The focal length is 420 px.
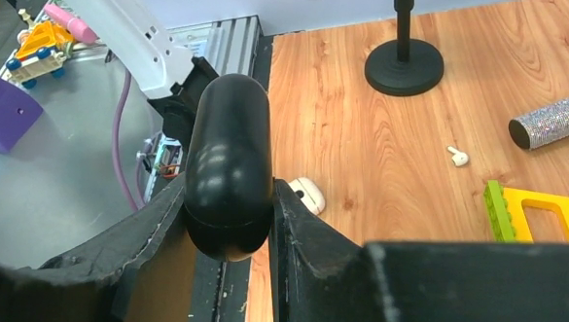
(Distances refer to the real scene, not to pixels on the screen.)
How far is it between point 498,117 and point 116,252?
0.562m

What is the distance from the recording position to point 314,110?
2.018ft

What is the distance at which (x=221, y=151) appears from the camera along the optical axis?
0.361ft

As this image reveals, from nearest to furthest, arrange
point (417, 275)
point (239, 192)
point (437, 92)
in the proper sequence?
point (417, 275)
point (239, 192)
point (437, 92)

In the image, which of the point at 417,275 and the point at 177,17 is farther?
the point at 177,17

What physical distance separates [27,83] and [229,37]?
429 mm

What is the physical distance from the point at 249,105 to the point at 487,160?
18.15 inches

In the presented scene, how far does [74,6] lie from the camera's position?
0.391 meters

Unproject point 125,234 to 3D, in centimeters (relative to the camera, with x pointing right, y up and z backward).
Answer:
(-3.4, -1.6, -8.9)

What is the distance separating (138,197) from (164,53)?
0.229 metres

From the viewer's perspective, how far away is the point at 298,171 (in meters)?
0.558

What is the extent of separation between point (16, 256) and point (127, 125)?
0.831 feet

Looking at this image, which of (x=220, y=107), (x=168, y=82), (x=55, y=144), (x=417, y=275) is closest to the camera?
(x=417, y=275)

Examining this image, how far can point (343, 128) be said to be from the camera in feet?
1.920

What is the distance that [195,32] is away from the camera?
0.788 meters

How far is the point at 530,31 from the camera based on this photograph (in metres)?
0.618

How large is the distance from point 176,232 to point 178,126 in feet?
1.374

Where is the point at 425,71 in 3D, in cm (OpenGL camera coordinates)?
(19.6, 12.6, -59.5)

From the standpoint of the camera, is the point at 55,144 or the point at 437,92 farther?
the point at 55,144

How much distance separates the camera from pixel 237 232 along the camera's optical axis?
10.5cm

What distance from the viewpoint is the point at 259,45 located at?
0.745m

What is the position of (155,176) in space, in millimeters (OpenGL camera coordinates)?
(-190, -23, -600)

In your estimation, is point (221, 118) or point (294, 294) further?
point (221, 118)
